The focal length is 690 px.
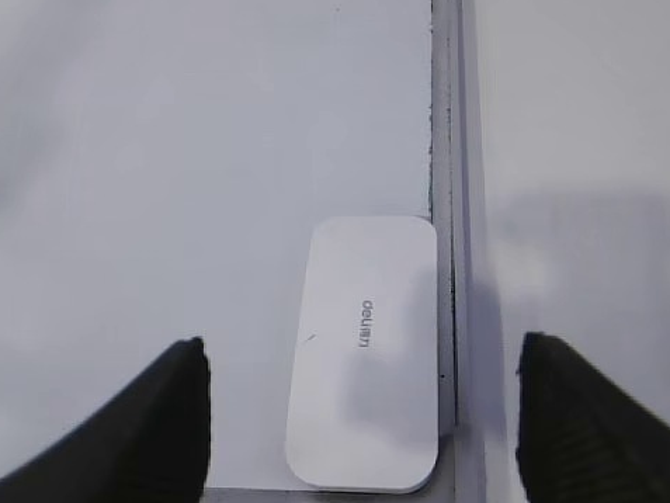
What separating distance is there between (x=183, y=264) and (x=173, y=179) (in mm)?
64

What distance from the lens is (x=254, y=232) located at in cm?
38.7

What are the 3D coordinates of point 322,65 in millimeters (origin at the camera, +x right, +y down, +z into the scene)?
(-8, -124, 459)

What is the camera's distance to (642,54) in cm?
44.9

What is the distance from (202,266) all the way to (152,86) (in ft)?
0.51

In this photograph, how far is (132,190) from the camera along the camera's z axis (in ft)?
1.36

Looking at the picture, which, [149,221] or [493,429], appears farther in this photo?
[149,221]

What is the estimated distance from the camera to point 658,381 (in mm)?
321

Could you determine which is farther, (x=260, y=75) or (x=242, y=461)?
(x=260, y=75)

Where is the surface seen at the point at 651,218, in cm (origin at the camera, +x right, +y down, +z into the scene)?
(17.3, -1.8, 37.2)

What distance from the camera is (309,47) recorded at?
47.2cm

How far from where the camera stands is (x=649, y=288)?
34.8 cm

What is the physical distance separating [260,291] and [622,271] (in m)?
0.19

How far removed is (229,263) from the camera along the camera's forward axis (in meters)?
0.38

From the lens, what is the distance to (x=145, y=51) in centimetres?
48.8

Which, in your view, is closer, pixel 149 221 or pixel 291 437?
pixel 291 437

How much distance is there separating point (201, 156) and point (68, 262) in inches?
3.85

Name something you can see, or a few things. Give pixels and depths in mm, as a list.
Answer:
- white eraser [364, 353]: 300 mm
